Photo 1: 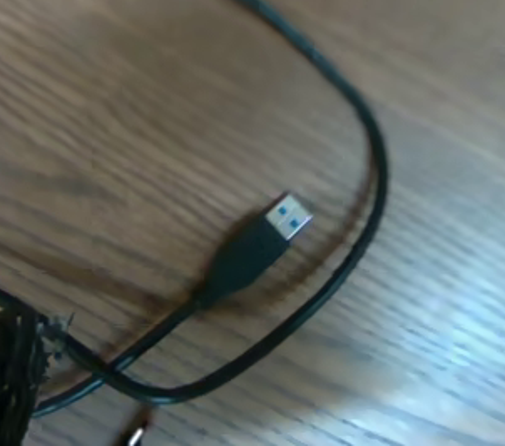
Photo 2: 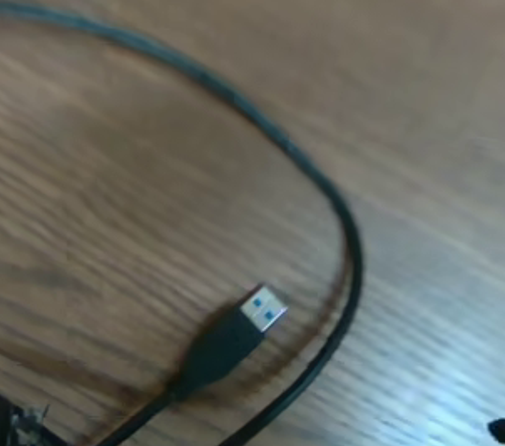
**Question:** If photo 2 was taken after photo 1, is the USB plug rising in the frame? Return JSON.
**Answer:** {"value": "no"}

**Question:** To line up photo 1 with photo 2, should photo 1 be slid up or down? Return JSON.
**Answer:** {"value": "down"}

